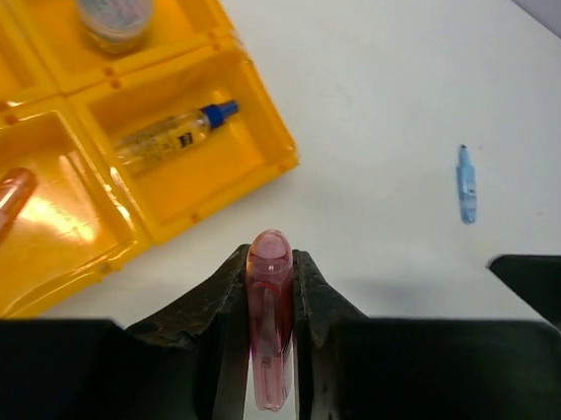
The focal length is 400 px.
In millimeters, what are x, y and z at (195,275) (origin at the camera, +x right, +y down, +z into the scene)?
(-79, 61, 374)

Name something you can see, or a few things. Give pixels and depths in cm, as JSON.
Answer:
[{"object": "blue pen", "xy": [467, 183], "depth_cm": 55.8}, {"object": "pink pen", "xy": [269, 321], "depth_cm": 11.5}]

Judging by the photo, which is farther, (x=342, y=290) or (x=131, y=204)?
(x=342, y=290)

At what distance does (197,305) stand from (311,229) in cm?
35.4

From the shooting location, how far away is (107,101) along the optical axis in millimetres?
287

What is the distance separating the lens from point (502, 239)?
0.60m

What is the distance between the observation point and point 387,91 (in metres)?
0.52

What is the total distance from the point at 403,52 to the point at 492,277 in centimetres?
35.1

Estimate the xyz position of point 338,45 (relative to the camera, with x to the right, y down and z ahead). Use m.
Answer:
(0.071, -0.202, 0.487)

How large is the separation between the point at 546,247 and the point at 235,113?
1.912ft

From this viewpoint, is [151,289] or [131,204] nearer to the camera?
[131,204]

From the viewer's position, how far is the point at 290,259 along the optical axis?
11.9 centimetres

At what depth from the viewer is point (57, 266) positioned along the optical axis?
31.9 centimetres

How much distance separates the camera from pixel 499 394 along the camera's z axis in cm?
3.0

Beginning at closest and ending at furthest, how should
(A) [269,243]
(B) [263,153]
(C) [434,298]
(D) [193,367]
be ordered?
(D) [193,367] < (A) [269,243] < (B) [263,153] < (C) [434,298]

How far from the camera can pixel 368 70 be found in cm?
50.6

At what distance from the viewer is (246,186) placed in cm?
32.4

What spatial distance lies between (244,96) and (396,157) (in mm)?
226
